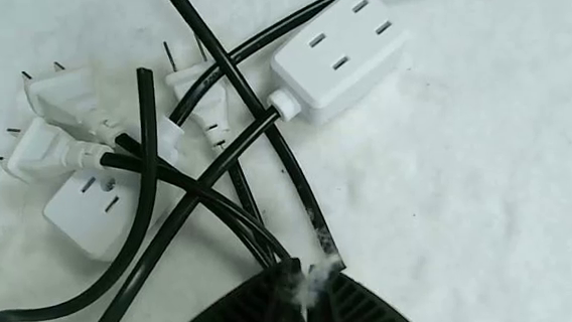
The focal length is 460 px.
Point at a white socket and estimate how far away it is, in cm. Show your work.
Pixel: (338, 50)
Edge pixels: (295, 95), (389, 13)
Size in pixels = sqrt((389 - 295)**2 + (95 - 13)**2) = 125 px
True size ~ 4.6 cm
Depth = focal length * true size / size in pixels = 460 * 4.6 / 125 = 16.9 cm
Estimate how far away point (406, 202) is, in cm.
17.8
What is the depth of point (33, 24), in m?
0.205
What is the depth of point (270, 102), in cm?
17.0
